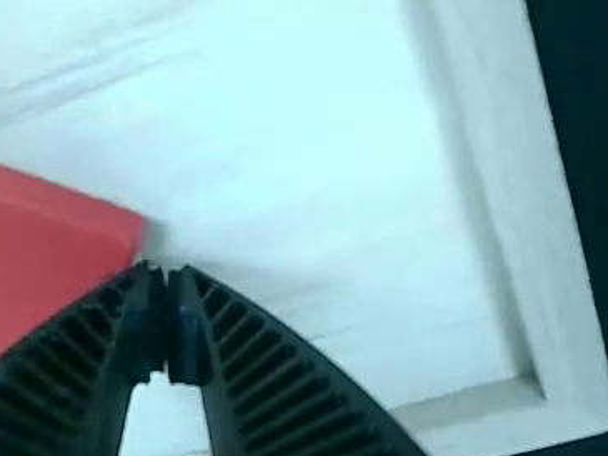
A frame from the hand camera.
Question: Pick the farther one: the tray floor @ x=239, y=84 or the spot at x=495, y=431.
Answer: The spot at x=495, y=431

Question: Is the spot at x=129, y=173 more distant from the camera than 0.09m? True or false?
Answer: True

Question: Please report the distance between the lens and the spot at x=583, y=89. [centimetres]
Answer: Around 11.8cm

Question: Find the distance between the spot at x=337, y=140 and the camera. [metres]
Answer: Around 0.120m

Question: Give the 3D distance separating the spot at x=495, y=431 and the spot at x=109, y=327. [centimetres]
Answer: Around 8.0cm

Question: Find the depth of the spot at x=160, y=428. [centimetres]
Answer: Around 14.7cm

